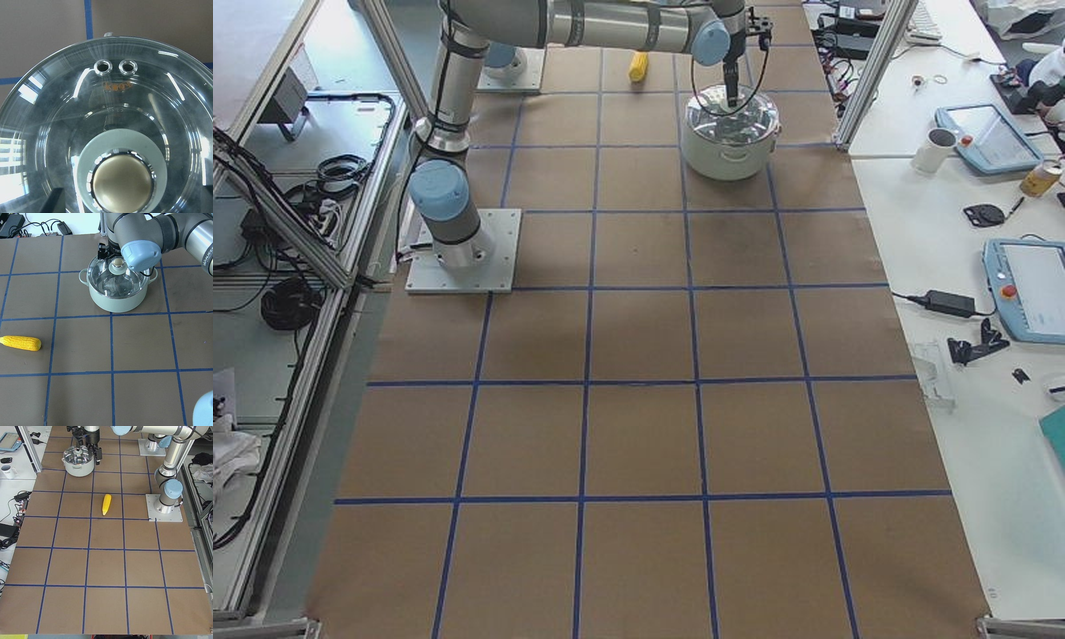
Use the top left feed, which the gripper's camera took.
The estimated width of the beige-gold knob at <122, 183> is 1.5 in.
